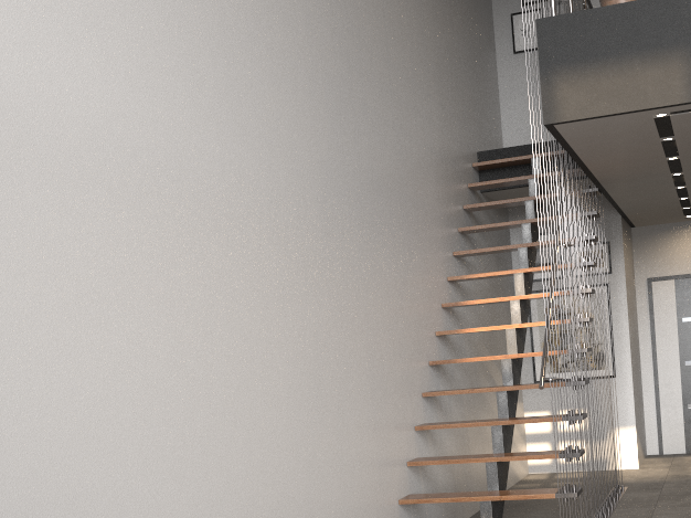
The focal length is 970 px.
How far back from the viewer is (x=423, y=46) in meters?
7.97

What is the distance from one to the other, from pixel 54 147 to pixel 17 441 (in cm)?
101

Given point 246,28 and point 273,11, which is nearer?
point 246,28

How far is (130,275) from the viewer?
12.3 ft

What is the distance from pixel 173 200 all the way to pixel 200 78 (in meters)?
0.65

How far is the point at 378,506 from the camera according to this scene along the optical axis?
19.1ft

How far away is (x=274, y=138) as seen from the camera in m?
5.11

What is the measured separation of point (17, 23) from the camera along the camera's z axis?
3373 millimetres

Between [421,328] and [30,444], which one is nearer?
[30,444]

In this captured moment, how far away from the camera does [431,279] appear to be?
7.46 m

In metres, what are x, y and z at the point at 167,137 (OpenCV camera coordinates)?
(-0.71, -0.47, 4.13)

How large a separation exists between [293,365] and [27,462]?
2.04m

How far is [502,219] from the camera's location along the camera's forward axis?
10189mm

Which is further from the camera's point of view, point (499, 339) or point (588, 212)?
point (499, 339)

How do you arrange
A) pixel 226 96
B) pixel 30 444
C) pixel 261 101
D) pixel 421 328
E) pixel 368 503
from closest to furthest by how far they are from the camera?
pixel 30 444, pixel 226 96, pixel 261 101, pixel 368 503, pixel 421 328

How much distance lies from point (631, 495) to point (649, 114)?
3.81 meters

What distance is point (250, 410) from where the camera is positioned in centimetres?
446

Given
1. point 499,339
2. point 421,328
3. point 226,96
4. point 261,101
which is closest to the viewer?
point 226,96

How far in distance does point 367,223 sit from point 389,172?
666mm

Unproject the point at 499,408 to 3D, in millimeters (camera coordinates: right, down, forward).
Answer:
(1082, 1038, 6693)

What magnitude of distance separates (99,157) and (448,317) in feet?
14.9

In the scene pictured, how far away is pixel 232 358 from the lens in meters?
4.37

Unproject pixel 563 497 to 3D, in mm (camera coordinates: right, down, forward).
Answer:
(1350, 1464, 5780)
